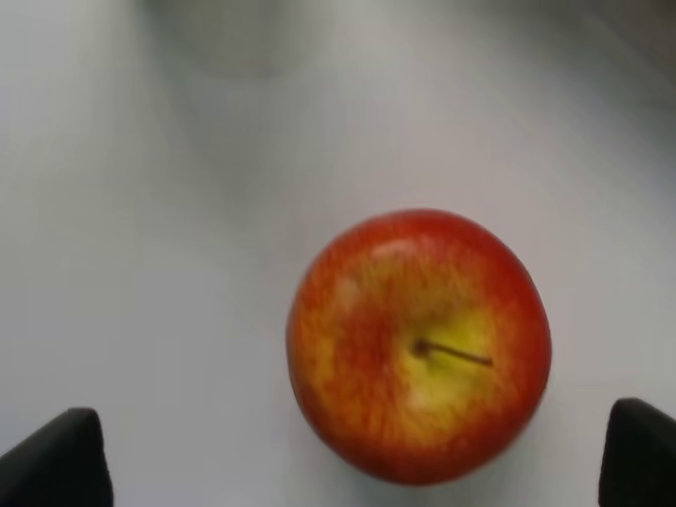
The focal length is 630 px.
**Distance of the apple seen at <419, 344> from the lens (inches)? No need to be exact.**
It's roughly 7 inches from the lens.

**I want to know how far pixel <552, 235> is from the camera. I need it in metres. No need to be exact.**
It's about 0.24 metres away.

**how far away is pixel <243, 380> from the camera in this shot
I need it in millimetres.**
It's 243 millimetres away.

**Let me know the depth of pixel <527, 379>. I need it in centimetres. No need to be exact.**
Close to 17 centimetres.

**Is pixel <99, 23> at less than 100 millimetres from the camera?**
No

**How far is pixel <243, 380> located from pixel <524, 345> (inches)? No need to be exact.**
approx 5 inches

